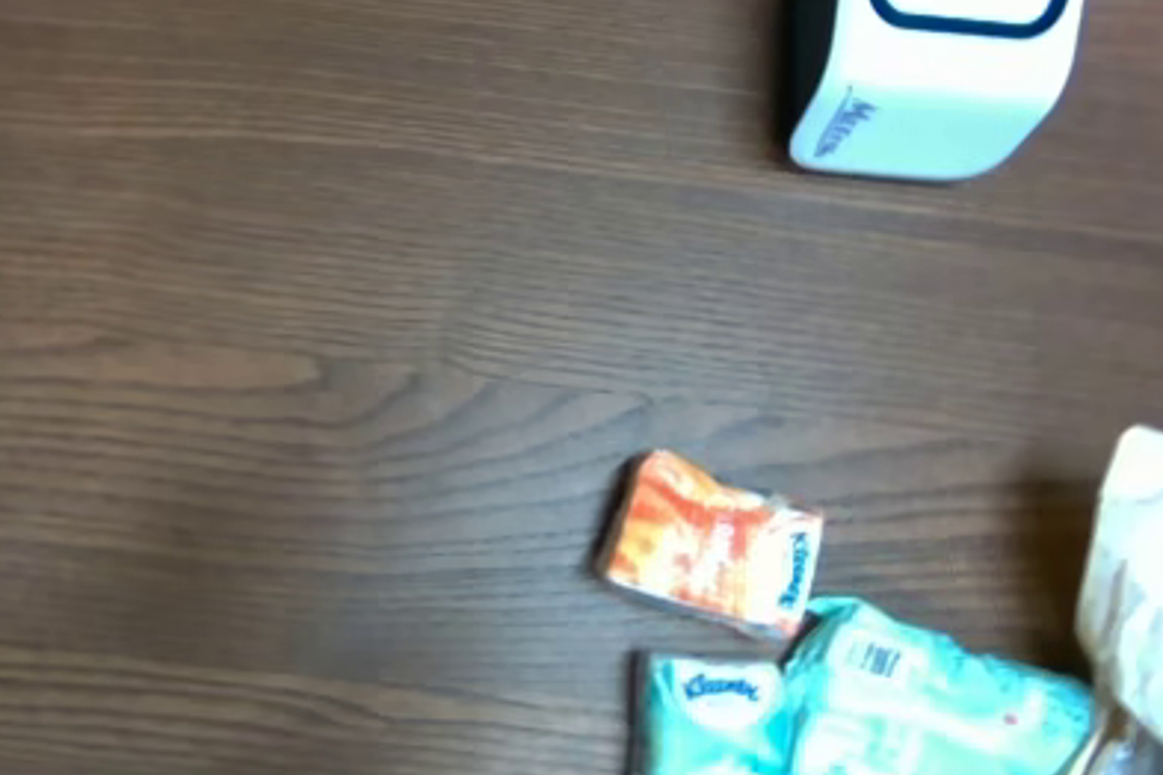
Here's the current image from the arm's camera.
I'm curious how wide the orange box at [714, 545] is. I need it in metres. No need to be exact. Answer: 0.05
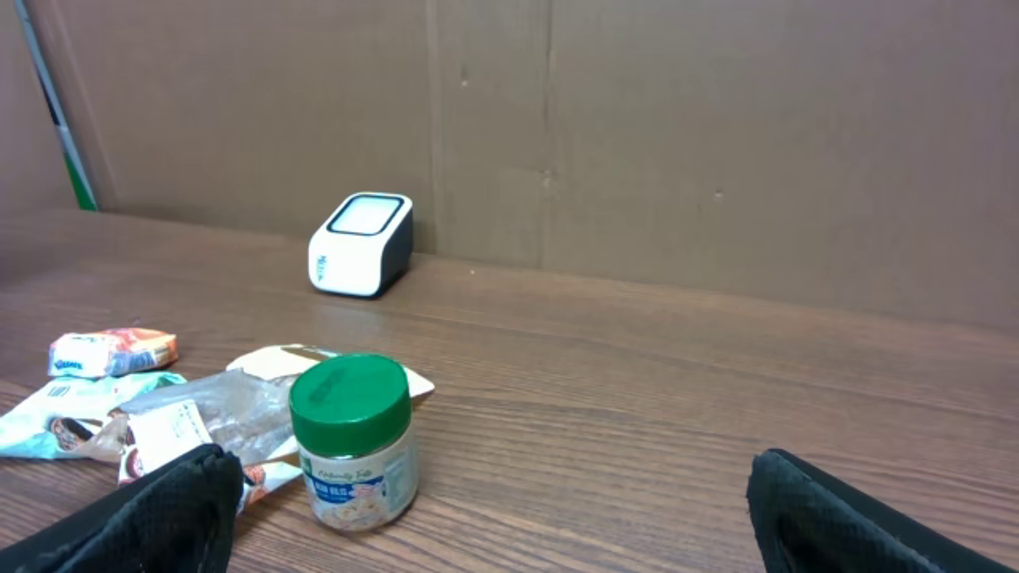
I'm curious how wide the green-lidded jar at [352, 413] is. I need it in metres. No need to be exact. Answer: 0.06
